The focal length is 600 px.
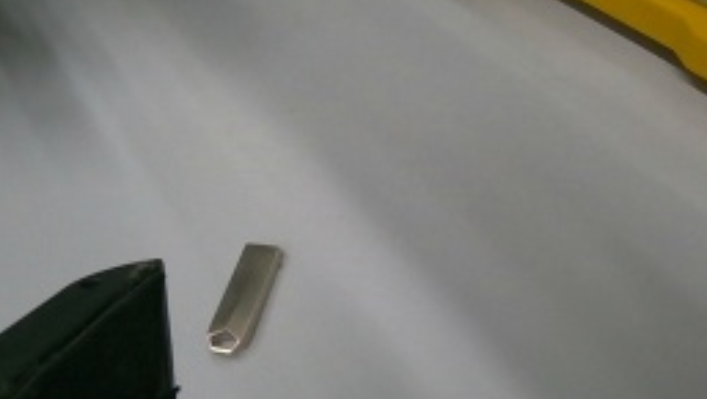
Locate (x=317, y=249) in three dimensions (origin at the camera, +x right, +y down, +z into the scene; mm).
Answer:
(-11, 16, 196)

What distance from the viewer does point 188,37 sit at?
0.287 m

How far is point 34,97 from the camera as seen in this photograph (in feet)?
0.912

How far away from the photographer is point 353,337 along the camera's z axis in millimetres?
173

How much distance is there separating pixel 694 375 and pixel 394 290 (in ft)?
0.280

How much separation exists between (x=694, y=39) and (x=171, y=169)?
19.2 centimetres

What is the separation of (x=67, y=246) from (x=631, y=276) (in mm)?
188

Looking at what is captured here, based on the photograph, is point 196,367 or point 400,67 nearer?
point 196,367

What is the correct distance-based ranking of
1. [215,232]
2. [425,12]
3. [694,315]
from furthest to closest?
[425,12] → [215,232] → [694,315]

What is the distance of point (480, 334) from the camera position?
166 mm

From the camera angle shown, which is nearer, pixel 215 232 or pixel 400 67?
pixel 215 232

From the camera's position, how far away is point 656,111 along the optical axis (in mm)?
206

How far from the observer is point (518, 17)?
253 millimetres

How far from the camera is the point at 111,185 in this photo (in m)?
0.233

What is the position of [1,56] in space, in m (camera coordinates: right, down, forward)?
(-0.168, -0.068, 0.304)

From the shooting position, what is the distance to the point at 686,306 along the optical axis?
0.518 feet

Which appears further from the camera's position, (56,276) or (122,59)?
(122,59)

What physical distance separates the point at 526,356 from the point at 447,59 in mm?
132

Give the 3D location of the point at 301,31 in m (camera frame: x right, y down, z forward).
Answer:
(-0.022, -0.075, 0.274)

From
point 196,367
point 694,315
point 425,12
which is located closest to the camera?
point 694,315

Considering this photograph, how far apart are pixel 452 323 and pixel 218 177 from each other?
105 mm

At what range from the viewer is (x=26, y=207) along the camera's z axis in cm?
23.4

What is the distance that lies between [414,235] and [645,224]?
7.2cm
